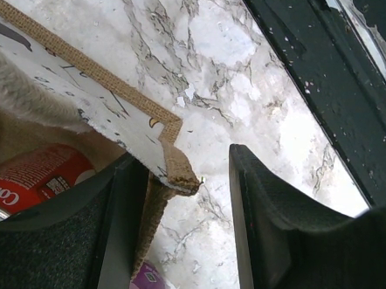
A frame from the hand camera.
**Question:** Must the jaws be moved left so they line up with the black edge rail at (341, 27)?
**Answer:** no

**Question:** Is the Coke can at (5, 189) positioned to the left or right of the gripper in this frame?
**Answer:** left

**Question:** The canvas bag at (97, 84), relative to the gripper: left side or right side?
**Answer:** left

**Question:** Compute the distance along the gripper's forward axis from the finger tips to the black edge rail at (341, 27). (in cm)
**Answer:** 15

